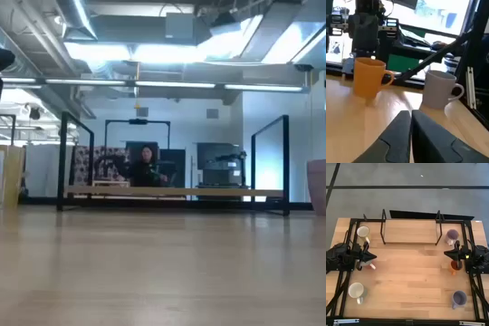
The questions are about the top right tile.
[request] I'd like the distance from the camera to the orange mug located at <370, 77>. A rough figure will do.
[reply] 60 cm
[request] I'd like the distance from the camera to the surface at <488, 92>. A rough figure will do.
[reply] 88 cm
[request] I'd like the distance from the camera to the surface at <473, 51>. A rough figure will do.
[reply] 79 cm
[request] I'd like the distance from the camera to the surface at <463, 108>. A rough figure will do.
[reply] 74 cm
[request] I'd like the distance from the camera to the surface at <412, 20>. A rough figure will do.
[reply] 355 cm
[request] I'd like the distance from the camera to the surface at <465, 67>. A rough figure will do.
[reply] 80 cm
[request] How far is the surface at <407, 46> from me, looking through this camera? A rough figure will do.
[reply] 129 cm
